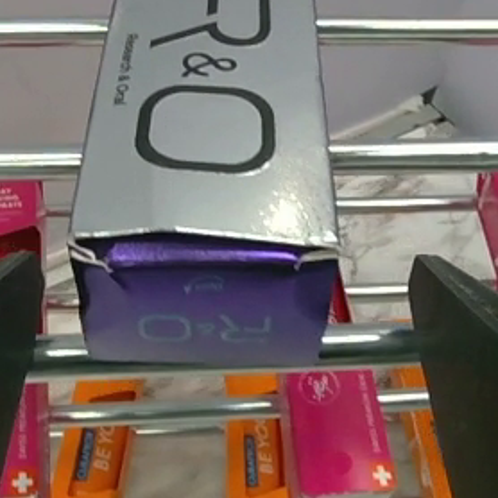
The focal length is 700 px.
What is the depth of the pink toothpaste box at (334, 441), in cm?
27.2
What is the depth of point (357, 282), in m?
0.587
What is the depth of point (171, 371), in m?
0.149
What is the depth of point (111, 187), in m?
0.121
